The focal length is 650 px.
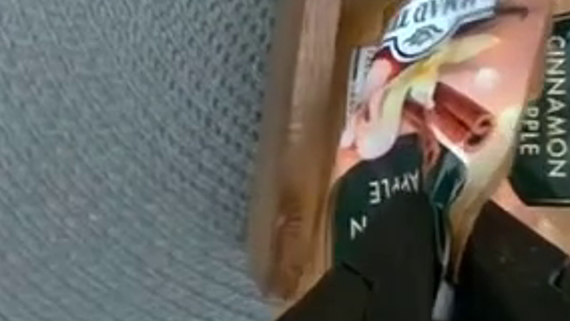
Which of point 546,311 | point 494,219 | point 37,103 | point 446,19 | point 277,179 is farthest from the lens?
point 37,103

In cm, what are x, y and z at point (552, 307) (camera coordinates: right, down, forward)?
(2.6, 1.5, 6.3)

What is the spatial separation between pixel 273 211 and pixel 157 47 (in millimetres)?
65

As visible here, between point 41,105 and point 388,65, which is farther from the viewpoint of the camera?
point 41,105

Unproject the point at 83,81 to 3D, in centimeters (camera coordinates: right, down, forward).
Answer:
(-5.3, -2.2, 18.0)

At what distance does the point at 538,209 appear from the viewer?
12.7 centimetres

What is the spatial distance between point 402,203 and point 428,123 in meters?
0.015

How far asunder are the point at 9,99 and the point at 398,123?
0.114m

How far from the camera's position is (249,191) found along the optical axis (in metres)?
0.190

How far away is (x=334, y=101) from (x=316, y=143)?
1.0 centimetres

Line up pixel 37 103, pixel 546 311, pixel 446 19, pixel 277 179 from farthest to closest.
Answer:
pixel 37 103 → pixel 277 179 → pixel 446 19 → pixel 546 311

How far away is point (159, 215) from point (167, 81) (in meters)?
0.037

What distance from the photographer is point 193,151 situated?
0.611 ft

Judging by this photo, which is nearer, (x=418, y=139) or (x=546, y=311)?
(x=546, y=311)

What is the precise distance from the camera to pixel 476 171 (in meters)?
0.090

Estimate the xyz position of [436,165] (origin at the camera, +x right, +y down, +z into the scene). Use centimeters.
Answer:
(2.3, 0.1, 9.7)

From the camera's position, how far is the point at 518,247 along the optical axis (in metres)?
0.077

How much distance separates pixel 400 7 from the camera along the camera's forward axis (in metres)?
0.123

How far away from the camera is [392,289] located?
0.223ft

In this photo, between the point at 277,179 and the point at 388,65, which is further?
the point at 277,179

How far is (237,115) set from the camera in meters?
0.187

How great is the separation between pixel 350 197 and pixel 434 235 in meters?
0.030

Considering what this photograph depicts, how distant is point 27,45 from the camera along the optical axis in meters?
0.177
